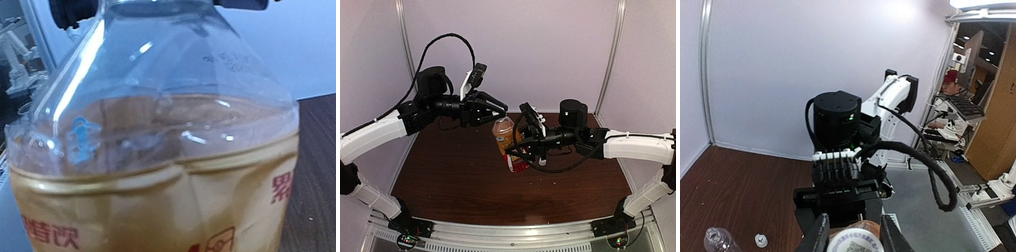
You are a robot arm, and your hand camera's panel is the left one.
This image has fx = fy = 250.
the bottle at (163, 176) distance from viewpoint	0.052 meters
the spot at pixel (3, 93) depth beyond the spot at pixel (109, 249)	3.176 meters
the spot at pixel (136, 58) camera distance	0.058 meters
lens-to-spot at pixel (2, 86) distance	3.121 meters
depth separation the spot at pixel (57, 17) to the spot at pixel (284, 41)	0.204 meters
